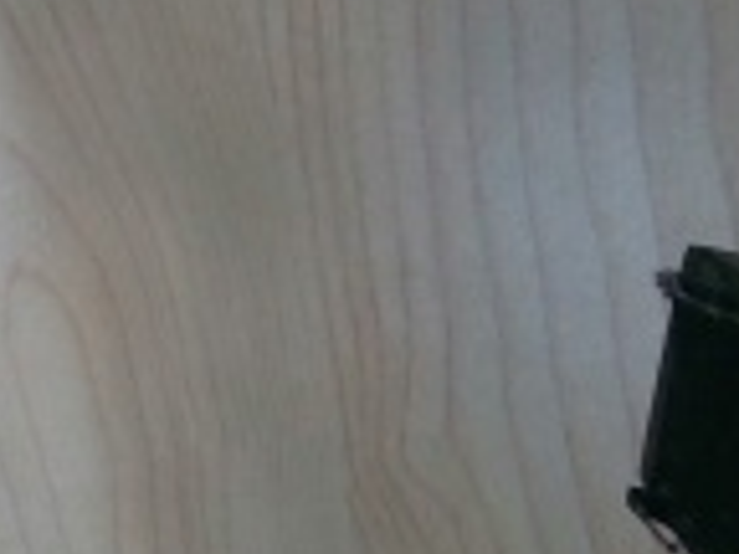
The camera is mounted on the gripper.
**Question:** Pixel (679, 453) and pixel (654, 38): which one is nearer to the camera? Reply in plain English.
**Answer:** Checking pixel (679, 453) against pixel (654, 38), the one with less depth is pixel (679, 453).

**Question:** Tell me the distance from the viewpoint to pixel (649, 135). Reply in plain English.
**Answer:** The depth at pixel (649, 135) is 0.190 m.

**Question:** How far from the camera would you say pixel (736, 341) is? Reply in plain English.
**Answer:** The photo places pixel (736, 341) at a depth of 0.096 m.

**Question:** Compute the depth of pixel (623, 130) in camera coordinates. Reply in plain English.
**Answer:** Pixel (623, 130) has a depth from the camera of 0.189 m.

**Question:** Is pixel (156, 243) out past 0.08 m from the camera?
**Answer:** Yes.

